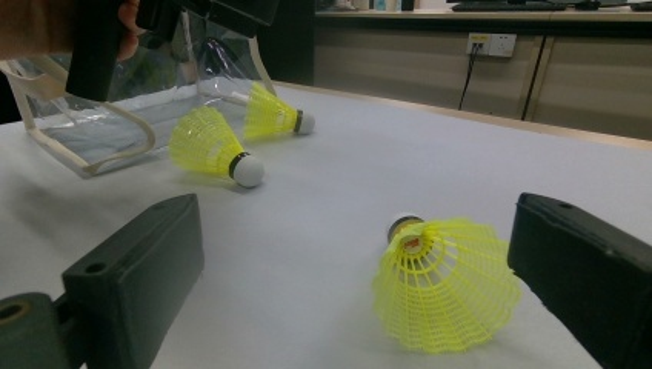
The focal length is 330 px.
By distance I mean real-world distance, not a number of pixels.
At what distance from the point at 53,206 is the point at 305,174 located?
0.686ft

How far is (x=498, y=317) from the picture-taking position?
6.07 inches

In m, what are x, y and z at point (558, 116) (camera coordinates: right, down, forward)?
(0.899, -0.265, 1.270)

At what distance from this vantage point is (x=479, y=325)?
15.7cm

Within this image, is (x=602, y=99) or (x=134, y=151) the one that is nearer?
(x=134, y=151)

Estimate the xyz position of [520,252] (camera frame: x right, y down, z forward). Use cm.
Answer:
(4.9, 1.7, 8.2)

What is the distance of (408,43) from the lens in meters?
1.483

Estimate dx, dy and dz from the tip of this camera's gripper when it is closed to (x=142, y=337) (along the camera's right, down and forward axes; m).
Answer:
(-0.042, 0.019, -0.052)

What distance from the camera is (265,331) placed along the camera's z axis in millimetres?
163

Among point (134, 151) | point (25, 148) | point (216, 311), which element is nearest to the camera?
point (216, 311)

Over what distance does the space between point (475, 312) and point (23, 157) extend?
45.3cm

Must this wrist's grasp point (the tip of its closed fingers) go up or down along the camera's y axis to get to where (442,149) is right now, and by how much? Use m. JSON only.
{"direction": "up", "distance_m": 0.044}

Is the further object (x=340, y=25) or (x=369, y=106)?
(x=340, y=25)

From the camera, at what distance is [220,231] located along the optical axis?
0.772 feet

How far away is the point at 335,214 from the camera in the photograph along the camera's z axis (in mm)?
249

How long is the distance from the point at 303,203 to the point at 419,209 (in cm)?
8.9

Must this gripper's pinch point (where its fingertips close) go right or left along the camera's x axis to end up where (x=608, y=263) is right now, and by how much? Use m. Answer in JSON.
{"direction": "right", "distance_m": 0.041}

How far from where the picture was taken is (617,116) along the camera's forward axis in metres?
1.170

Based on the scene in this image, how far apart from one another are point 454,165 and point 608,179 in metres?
0.126

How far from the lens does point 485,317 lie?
0.158 m

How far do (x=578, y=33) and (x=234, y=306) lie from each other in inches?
57.02

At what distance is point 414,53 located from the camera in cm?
148.5

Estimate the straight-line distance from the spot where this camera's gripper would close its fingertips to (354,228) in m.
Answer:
0.125

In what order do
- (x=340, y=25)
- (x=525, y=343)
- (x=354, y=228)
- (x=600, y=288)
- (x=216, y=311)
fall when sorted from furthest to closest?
(x=340, y=25) → (x=354, y=228) → (x=216, y=311) → (x=525, y=343) → (x=600, y=288)

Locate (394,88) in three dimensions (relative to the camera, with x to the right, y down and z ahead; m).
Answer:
(0.336, -0.466, 1.609)

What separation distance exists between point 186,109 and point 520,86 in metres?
1.299

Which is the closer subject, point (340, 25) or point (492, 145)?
point (492, 145)
